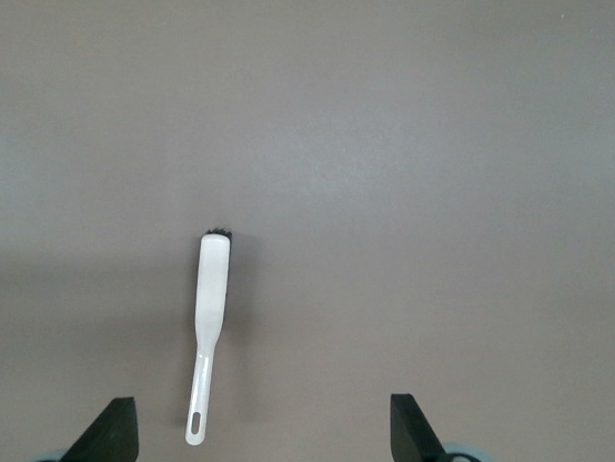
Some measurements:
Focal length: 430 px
<question>How far is the spot at (464, 461) from where the picture was taken? (Unit: inches)</question>
<answer>approximately 4.0 inches</answer>
<question>What's the camera's distance to the spot at (436, 409)? (Unit: inches)</question>
<answer>approximately 26.0 inches</answer>
<question>in the picture how much farther away the spot at (295, 285) is than the spot at (435, 439)
(Unit: inches)</question>
<answer>approximately 19.9 inches</answer>
